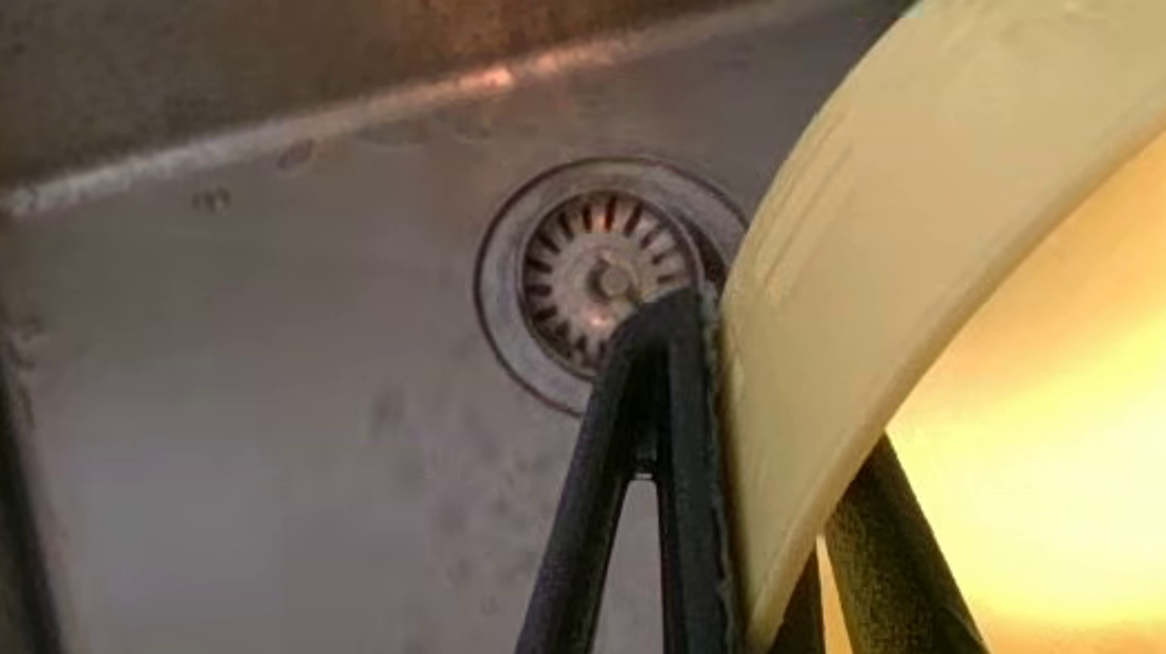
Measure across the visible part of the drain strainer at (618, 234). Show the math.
Actual size ~ 10.6 cm
Endpoints: (496, 348), (686, 173)
Apparent size = sqrt((686 - 496)**2 + (348 - 173)**2) = 258 px
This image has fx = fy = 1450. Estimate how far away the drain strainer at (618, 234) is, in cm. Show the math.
Depth = focal length * actual size / apparent size = 1450 * 10.6 / 258 = 59.6 cm
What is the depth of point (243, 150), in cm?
56.4
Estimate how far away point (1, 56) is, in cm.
48.4
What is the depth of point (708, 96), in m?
0.592
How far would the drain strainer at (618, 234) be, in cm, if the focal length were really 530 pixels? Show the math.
Depth = focal length * actual size / apparent size = 530 * 10.6 / 258 = 21.8 cm
